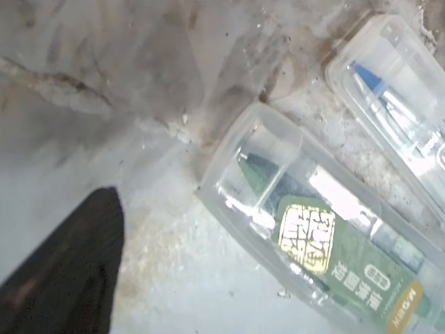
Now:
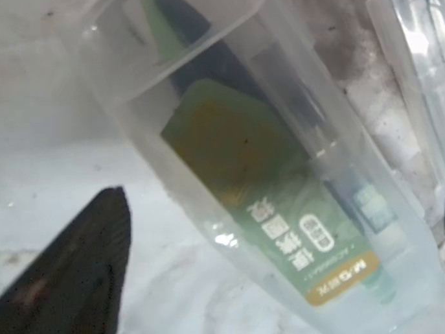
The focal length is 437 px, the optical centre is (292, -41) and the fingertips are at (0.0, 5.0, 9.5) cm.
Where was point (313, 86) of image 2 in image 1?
[346, 183]
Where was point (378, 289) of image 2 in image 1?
[431, 317]
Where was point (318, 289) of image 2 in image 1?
[393, 322]
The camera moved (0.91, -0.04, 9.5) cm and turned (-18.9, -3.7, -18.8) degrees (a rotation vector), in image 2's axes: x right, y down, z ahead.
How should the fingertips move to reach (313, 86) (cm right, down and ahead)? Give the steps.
Same point in image 1: (346, 183)
Lens distortion: small, but non-square pixels can throw off triangulation
Estimated depth ≈ 10.2 cm
Right of the camera ≈ 0.5 cm
Down from the camera ≈ 2.8 cm
From the fingertips = (right, down, depth) − fingertips = (0.5, 2.8, 10.2) − (0.0, 5.0, 9.5) = (0.5, -2.2, 0.7) cm
Between the fingers? no
